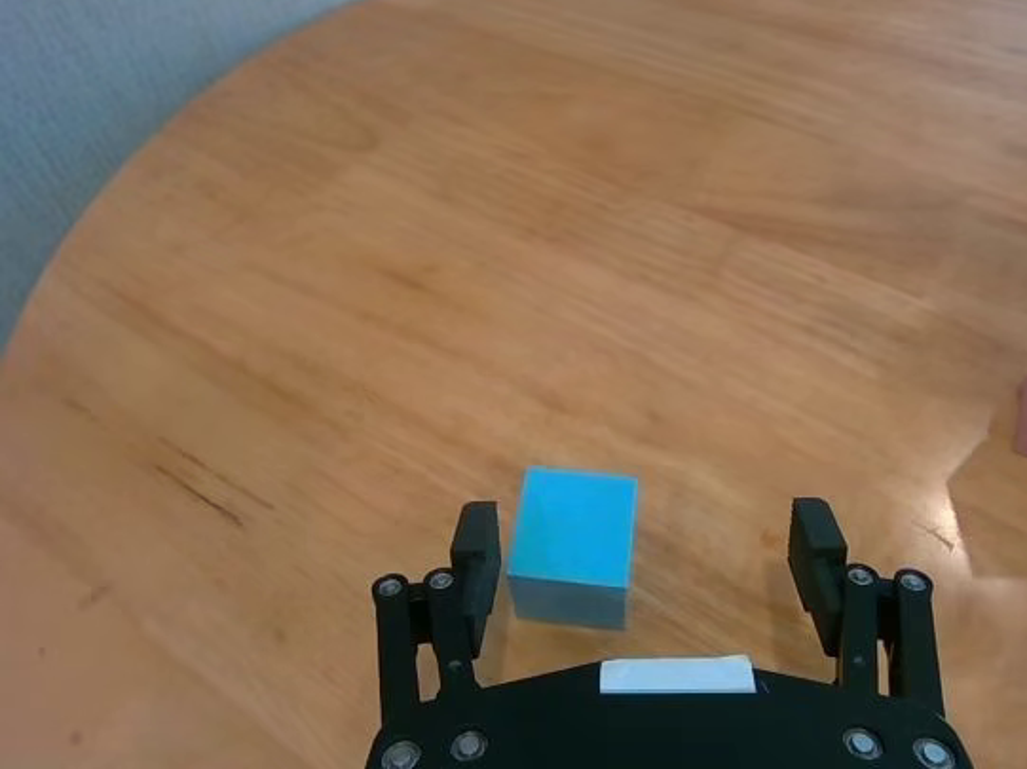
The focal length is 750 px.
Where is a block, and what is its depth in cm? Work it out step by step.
Position in the image: (576, 543)
Edges: (564, 623), (579, 472)
Size in the image = √((579 − 564)² + (623 − 472)²) = 152 px
Real size ≈ 4.0 cm
Depth = focal length × real size / size in the image = 750 × 4.0 / 152 = 19.7 cm
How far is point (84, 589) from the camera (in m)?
0.21
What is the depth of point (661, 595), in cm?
20.5
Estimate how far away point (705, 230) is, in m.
0.30
